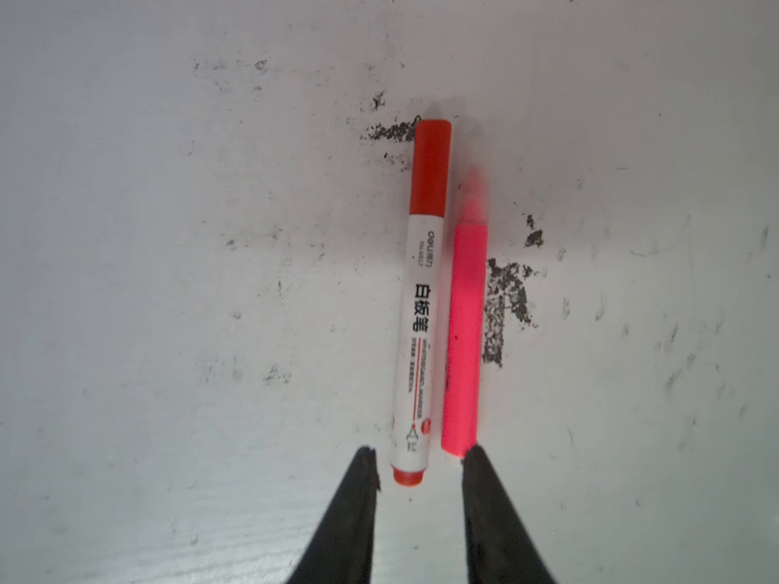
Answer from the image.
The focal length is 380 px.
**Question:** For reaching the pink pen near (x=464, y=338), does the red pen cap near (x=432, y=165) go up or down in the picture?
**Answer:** Down.

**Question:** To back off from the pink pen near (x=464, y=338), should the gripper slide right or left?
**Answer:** Left.

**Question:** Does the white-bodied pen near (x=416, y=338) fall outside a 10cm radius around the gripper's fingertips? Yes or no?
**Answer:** No.

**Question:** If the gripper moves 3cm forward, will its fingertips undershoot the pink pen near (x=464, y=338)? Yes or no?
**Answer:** Yes.

